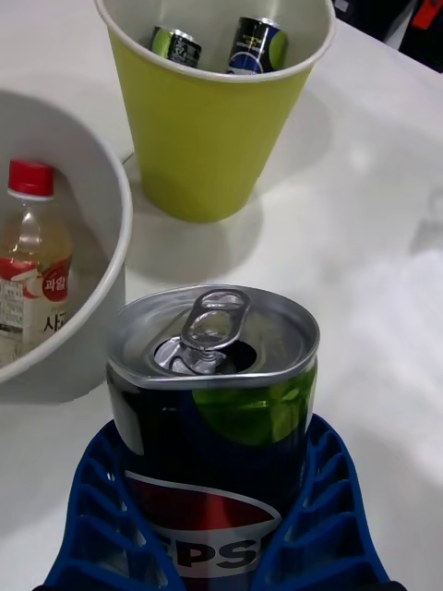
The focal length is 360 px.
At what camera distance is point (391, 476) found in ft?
1.282

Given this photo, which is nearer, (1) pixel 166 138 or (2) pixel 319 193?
(1) pixel 166 138

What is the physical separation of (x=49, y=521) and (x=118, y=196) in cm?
30.9

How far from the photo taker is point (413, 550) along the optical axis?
36.6 centimetres

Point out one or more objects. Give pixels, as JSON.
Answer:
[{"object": "dark Pepsi can", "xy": [215, 415]}]

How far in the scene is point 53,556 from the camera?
0.326m

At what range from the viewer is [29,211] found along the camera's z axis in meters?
0.277

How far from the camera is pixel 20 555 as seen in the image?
32.3 centimetres

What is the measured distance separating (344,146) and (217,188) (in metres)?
0.281

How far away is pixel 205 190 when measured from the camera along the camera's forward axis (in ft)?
1.363

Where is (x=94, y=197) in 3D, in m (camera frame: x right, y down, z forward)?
(-0.099, -0.079, 0.285)

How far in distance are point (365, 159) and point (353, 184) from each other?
5.9cm

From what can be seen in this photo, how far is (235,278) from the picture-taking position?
0.459m

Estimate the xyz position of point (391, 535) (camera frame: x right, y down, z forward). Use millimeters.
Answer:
(176, 244, 369)

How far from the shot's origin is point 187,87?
279mm

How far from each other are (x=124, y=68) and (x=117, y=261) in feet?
0.681

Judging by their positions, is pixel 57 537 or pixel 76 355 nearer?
pixel 76 355

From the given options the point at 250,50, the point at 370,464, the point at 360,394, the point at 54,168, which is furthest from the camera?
the point at 360,394
